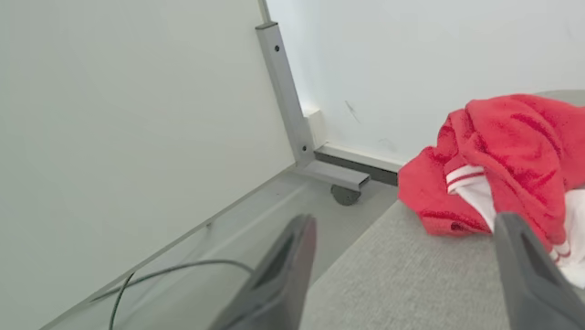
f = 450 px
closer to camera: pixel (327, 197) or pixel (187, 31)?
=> Pixel (187, 31)
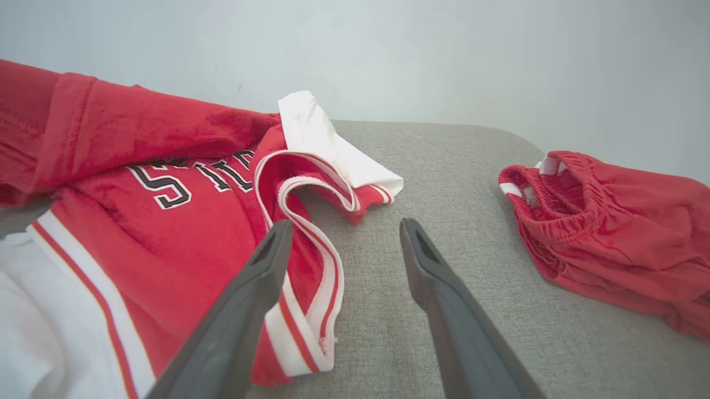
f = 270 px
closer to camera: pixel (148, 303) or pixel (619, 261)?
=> Pixel (148, 303)
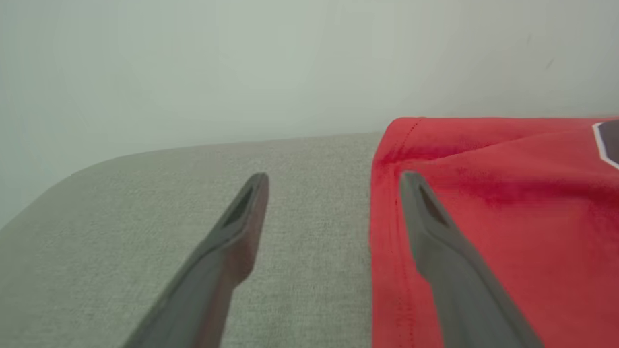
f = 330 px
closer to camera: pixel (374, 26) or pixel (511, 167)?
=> Pixel (511, 167)
